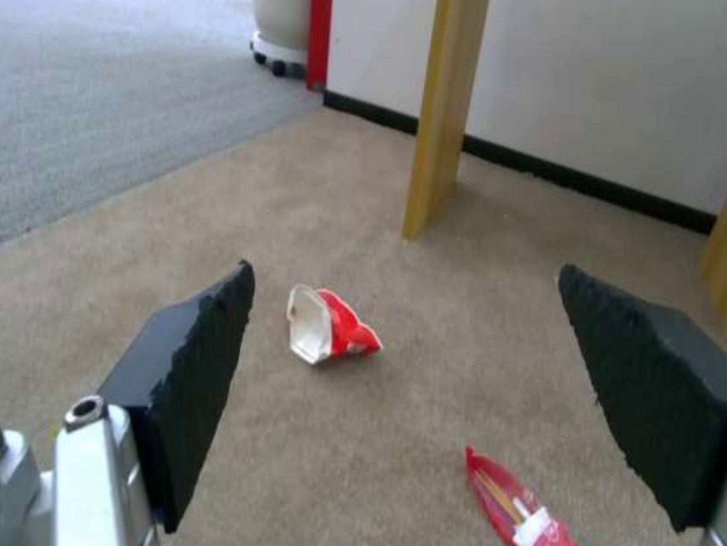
Prompt: Point to a red wrapper, then give the depth in mm. Don't guess: give None if it isn't shown.
Response: (524, 520), 440 mm

